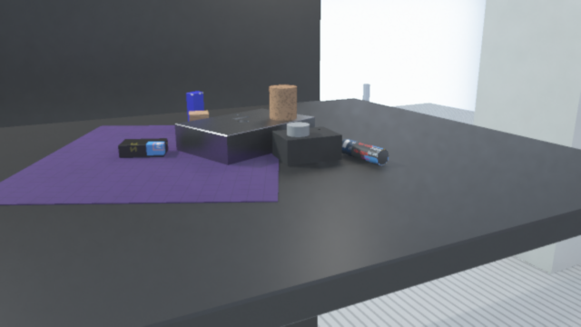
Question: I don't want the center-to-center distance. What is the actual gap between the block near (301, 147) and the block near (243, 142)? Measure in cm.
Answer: 0.5 centimetres

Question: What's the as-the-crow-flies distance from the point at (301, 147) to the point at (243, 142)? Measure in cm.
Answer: 7.5 centimetres

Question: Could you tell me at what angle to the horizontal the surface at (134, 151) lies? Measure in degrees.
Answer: 90°

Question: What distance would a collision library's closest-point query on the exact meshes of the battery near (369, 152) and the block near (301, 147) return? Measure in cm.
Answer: 0.9 centimetres

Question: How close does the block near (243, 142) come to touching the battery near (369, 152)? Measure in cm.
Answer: 7.1 centimetres

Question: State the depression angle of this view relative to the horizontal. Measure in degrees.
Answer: 16°

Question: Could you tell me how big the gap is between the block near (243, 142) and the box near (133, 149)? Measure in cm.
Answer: 1.1 centimetres

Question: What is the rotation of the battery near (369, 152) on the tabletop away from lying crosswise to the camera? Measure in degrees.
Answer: 55°

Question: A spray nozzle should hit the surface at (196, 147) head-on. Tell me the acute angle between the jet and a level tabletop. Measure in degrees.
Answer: 0°

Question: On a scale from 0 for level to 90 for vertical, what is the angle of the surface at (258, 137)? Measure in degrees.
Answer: 90°

